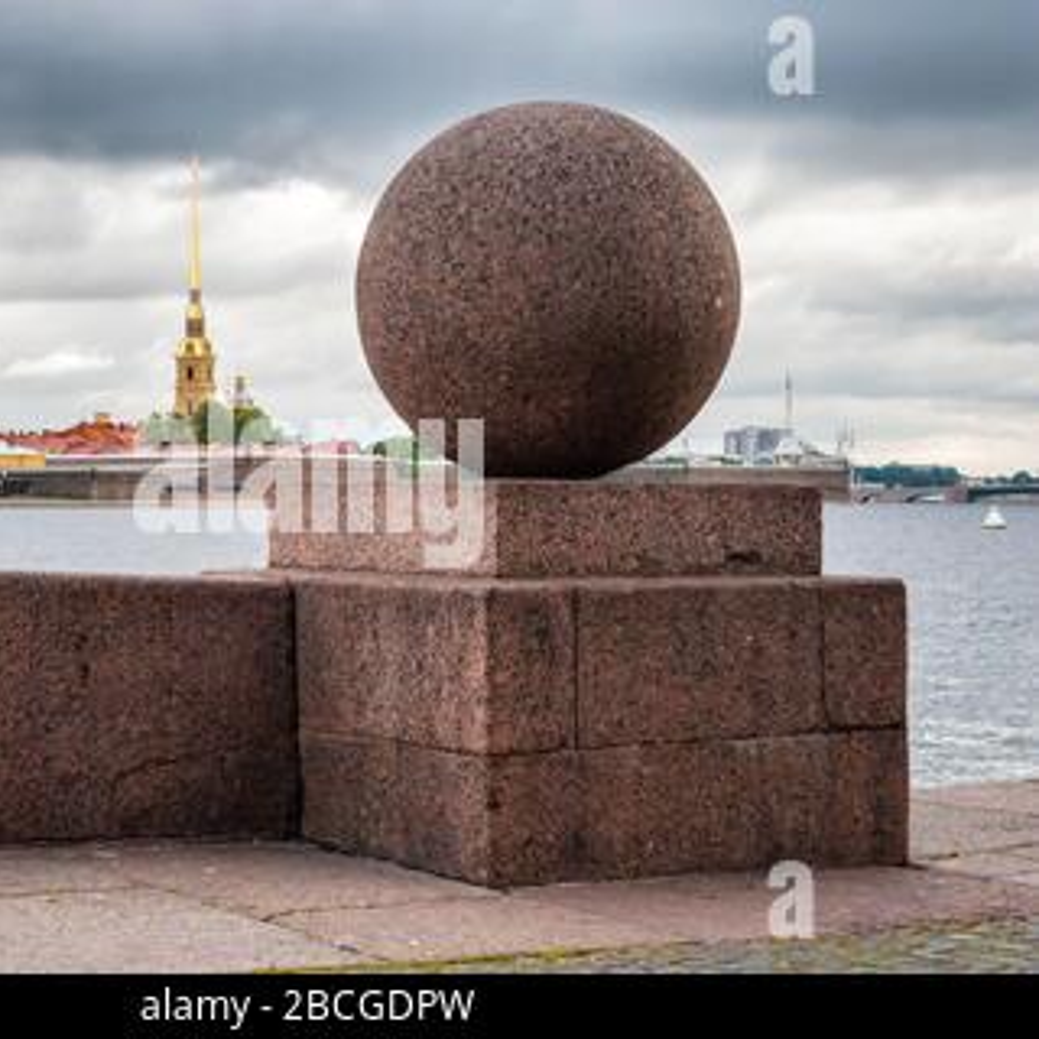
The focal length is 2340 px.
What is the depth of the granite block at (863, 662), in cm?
607.4
